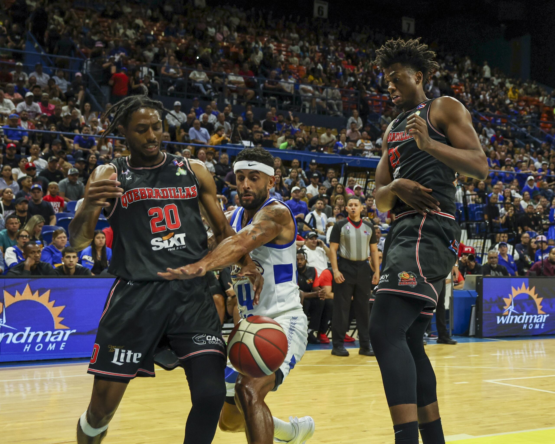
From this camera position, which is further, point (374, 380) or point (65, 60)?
point (65, 60)

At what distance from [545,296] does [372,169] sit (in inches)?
263

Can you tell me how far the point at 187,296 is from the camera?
10.4ft

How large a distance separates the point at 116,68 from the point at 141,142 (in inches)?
506

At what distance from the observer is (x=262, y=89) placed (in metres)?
18.9

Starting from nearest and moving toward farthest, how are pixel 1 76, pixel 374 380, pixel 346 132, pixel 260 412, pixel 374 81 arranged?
1. pixel 260 412
2. pixel 374 380
3. pixel 1 76
4. pixel 346 132
5. pixel 374 81

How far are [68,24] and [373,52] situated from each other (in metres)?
13.2

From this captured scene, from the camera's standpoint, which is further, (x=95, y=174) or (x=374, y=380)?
(x=374, y=380)

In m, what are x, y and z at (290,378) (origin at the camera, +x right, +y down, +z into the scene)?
(0.15, 1.86, 7.21)

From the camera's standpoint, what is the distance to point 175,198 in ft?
10.7

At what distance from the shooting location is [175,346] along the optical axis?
10.3 feet

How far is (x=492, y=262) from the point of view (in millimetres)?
12438

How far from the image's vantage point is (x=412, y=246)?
10.2 feet

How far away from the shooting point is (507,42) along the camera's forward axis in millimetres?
30750

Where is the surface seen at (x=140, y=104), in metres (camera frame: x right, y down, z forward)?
(-0.74, -0.63, 3.29)

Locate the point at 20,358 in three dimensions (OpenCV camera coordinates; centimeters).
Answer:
(-333, 177, 787)

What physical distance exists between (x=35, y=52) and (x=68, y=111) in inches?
90.4

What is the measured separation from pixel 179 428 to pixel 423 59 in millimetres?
3375

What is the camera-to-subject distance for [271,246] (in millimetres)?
3654

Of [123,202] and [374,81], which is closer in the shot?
[123,202]

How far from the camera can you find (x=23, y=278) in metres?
7.78

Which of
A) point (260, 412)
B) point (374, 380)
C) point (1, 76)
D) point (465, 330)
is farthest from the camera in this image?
point (1, 76)

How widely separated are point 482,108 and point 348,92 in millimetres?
6888
